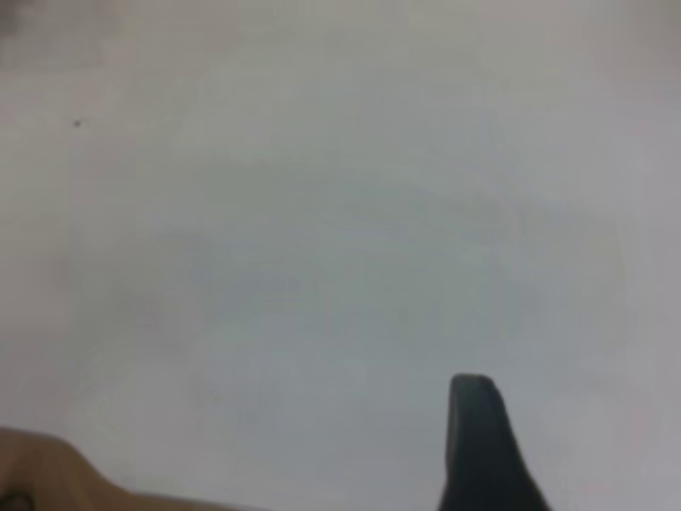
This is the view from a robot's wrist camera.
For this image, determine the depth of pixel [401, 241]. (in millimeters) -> 540mm.
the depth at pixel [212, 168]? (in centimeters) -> Estimated at 57.2cm.
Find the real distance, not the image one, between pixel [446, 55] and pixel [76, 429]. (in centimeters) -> It comes to 46.7cm.
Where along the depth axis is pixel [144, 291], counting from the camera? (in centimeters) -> About 51.5cm from the camera.
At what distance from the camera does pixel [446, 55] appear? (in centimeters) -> 63.6cm, roughly.
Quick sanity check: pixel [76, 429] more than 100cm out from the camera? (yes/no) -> no
